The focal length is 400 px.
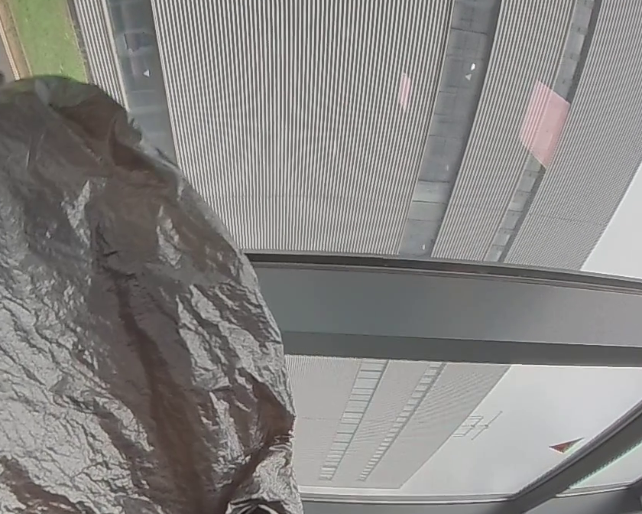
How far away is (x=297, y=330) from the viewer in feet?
1.907

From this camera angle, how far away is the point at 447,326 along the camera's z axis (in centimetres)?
63.4

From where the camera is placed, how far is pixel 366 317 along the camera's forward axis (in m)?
0.618

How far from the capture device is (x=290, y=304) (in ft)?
2.017

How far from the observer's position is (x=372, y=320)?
616 mm

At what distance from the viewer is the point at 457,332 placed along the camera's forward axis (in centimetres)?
63.5
